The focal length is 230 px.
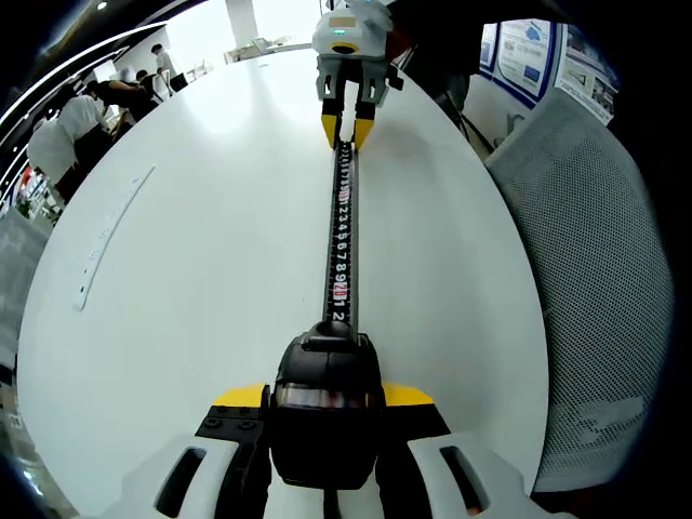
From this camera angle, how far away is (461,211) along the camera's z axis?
20.9 cm

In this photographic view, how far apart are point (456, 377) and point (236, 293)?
0.19m

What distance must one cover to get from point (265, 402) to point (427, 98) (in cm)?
58.1

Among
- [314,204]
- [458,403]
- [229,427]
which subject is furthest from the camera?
[314,204]

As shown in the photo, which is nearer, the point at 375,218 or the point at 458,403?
the point at 458,403

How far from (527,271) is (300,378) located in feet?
0.76

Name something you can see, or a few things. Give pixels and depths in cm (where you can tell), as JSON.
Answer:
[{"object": "grey mesh chair", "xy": [606, 270]}, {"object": "black tape measure case", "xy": [327, 401], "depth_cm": 7.1}]

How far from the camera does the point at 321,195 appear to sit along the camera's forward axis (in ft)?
0.75

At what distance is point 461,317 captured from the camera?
161 millimetres

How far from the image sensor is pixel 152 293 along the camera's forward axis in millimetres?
193

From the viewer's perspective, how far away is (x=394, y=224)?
0.675 ft

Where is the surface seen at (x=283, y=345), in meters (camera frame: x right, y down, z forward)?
(-0.038, 0.053, 0.163)

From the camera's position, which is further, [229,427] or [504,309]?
[504,309]

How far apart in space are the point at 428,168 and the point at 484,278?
153 millimetres

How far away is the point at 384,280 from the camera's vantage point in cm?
18.1

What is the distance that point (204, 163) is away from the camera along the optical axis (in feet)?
0.97

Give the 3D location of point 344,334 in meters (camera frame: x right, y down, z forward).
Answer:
(0.004, 0.026, 0.098)

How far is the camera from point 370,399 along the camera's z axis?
0.246ft
